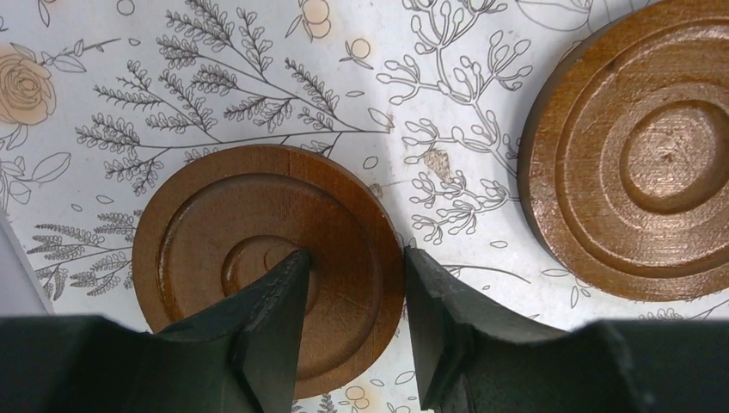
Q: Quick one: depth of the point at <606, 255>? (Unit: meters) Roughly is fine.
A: 0.14m
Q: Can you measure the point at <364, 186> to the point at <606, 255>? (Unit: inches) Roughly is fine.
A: 4in
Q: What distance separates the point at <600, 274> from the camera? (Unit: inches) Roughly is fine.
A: 6in
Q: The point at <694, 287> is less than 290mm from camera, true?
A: yes
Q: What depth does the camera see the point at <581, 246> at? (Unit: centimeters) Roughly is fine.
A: 14cm
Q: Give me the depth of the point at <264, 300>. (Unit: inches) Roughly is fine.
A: 3in
